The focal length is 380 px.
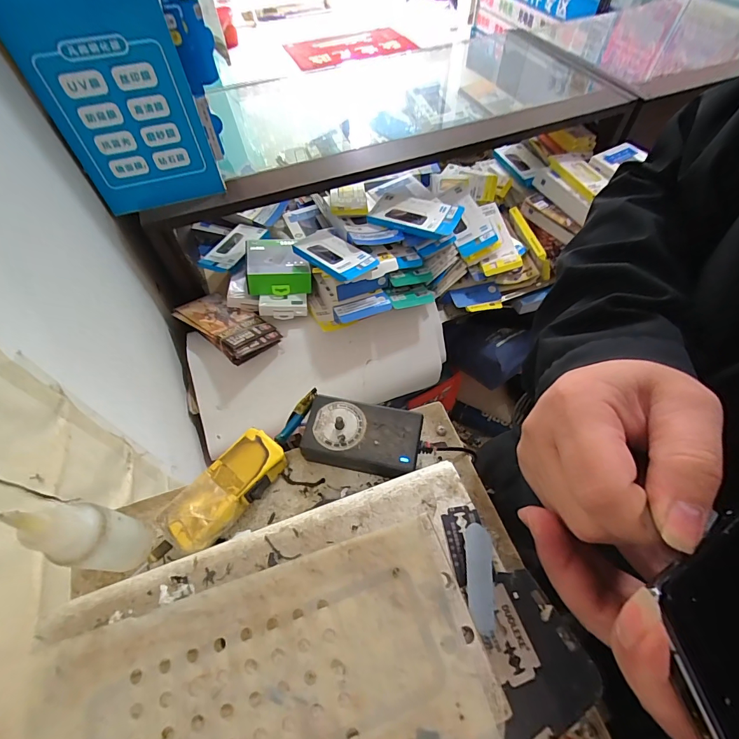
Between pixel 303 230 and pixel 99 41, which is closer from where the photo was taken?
pixel 99 41

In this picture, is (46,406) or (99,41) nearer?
(46,406)

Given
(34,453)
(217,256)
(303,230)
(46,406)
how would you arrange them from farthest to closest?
(303,230)
(217,256)
(46,406)
(34,453)

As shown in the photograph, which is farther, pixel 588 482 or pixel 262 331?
pixel 262 331

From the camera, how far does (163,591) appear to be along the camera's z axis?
199 millimetres

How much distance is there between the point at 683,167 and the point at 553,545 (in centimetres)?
28.1

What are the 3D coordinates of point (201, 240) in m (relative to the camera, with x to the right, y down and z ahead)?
(-0.469, -0.361, 1.065)

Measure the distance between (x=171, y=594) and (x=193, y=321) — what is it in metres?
0.722

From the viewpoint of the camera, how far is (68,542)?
21.1 cm

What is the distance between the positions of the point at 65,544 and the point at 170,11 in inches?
28.72

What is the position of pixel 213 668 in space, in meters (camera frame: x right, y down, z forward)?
(-0.058, 0.111, 0.142)

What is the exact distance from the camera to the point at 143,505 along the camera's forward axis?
0.961ft

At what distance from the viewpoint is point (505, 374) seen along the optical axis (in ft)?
3.407

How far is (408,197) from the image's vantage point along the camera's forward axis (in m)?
0.900

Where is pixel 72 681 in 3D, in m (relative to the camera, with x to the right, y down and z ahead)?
(-0.109, 0.114, 0.140)

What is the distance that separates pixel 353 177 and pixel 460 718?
33.82 inches

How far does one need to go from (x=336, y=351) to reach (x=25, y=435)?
592 mm

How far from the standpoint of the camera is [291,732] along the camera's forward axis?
13.3cm

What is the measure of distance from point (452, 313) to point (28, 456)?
806mm

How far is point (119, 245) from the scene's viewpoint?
71.9 centimetres

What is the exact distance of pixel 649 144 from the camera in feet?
3.425

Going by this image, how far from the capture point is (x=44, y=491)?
34.5 cm

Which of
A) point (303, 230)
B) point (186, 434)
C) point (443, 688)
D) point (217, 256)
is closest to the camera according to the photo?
point (443, 688)
